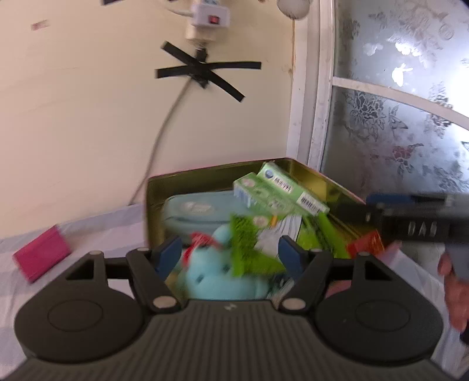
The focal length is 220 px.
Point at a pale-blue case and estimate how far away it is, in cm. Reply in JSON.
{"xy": [193, 217], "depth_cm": 32.3}
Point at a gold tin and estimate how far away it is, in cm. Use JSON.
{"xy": [205, 176], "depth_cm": 41.1}
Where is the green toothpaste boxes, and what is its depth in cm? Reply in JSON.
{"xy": [281, 190], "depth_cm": 32.9}
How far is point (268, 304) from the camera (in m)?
0.061
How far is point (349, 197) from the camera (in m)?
0.314
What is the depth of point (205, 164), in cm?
47.9
